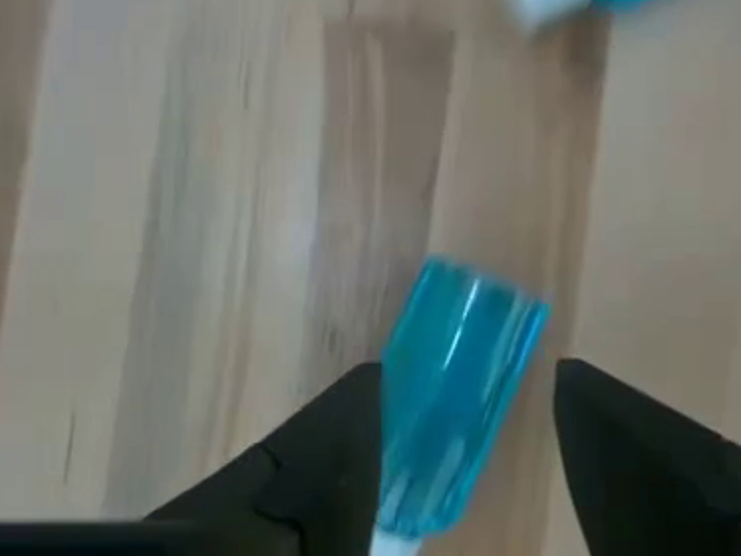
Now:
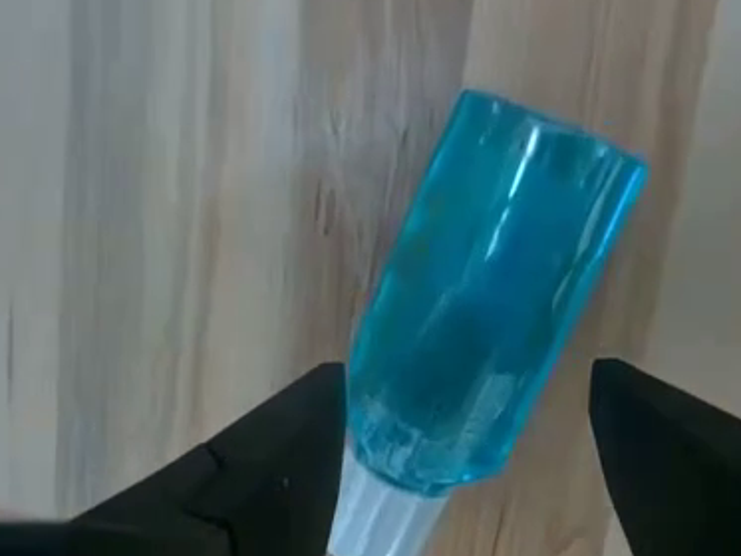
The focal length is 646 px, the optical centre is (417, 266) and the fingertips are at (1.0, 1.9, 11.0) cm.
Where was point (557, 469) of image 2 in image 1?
[497, 533]
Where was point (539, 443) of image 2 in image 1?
[482, 515]
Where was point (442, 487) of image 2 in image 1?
[416, 534]
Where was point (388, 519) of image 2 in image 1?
out of view
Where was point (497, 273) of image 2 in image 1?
[452, 379]
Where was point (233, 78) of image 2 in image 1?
[266, 248]
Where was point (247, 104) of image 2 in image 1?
[275, 265]
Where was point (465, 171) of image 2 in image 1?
[431, 311]
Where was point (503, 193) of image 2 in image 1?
[455, 326]
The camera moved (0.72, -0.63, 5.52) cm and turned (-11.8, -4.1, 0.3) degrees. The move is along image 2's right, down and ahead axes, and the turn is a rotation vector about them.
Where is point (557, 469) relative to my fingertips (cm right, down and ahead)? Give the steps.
Same point in image 1: (497, 533)
Lens distortion: small
With the camera's turn undone = (497, 533) rotated by (11.8, 4.1, -0.3) degrees = (539, 389)
Shift in y = 389 - 469 = -80 px
Pixels from centre = 389 - 266 = 123 px
Depth = (focal length * move down - pixels from centre * move ahead) / shift = (646 * (-0.63) - 123 * 5.52) / (-80) = (-406.98 - 678.96) / (-80) = -1085.94 / (-80) = 13.6 cm
Right of the camera = (x - centre x) * depth / focal length = (557 - 417) * 13.6 / 646 = 2.9 cm
Down from the camera = (y - centre y) * depth / focal length = (469 - 266) * 13.6 / 646 = 4.3 cm
Offset = (right, down, depth) - fingertips = (2.9, 4.3, 13.6) - (1.0, 1.9, 11.0) = (1.9, 2.4, 2.6) cm
Between the fingers? no
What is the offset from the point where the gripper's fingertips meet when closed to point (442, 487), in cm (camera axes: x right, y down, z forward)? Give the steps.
Same point in image 1: (416, 534)
Lens distortion: small
With the camera's turn undone = (416, 534) rotated by (11.8, 4.1, -0.3) degrees = (462, 389)
Shift in y = 389 - 487 = -98 px
Pixels from centre = 389 - 266 = 123 px
Depth = (focal length * move down - pixels from centre * move ahead) / shift = (646 * (-0.63) - 123 * 5.52) / (-98) = (-406.98 - 678.96) / (-98) = -1085.94 / (-98) = 11.1 cm
Right of the camera = (x - centre x) * depth / focal length = (442 - 417) * 11.1 / 646 = 0.4 cm
Down from the camera = (y - centre y) * depth / focal length = (487 - 266) * 11.1 / 646 = 3.8 cm
Offset = (right, down, depth) - fingertips = (0.4, 3.8, 11.1) - (1.0, 1.9, 11.0) = (-0.6, 1.9, 0.1) cm
Between the fingers? no
